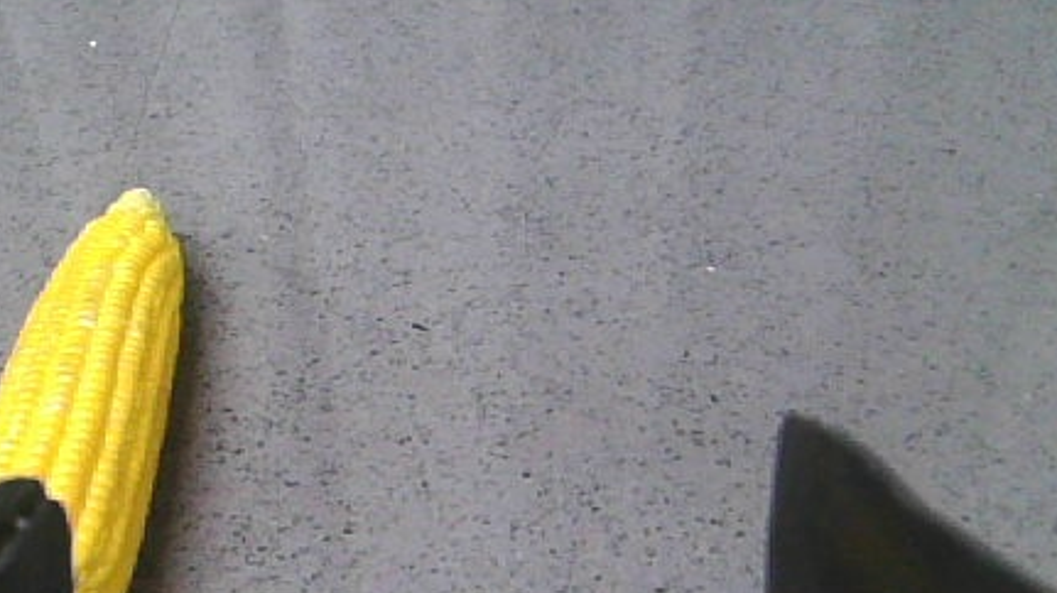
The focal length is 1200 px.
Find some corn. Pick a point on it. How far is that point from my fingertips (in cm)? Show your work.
Where the fingertips would meet: at (435, 555), depth ≈ 11.7 cm
Corn: at (77, 417), depth ≈ 32.0 cm
Forward = object depth − fingertip depth = 32.0 − 11.7 = 20.3 cm
Right of the fingertips ≈ -8.9 cm
Down from the fingertips ≈ 1.9 cm
Straight-line distance = √(forward² + right² + down²) = √(20.3² + (-8.9)² + 1.9²) = 22.2 cm
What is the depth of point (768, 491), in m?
0.348
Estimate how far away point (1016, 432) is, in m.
0.361
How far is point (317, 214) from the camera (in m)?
0.470
